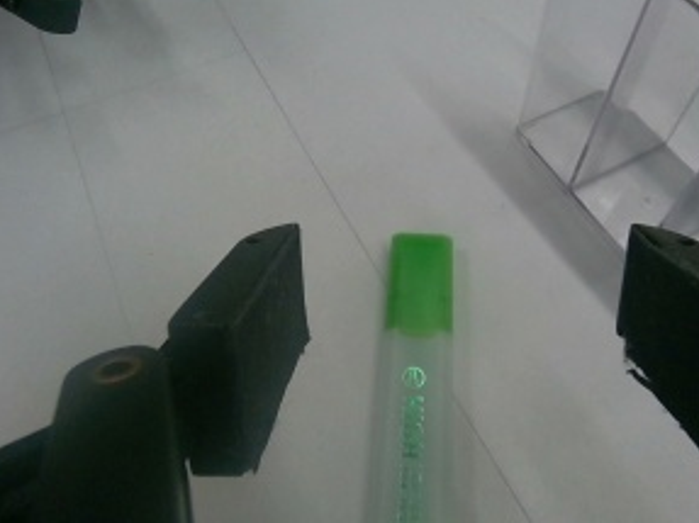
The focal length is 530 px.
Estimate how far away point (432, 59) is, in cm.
27.6
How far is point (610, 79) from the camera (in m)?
0.18
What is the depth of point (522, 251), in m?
0.21
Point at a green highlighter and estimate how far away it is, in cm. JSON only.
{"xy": [415, 485], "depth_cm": 15.4}
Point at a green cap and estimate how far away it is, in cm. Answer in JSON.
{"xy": [422, 251], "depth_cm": 19.8}
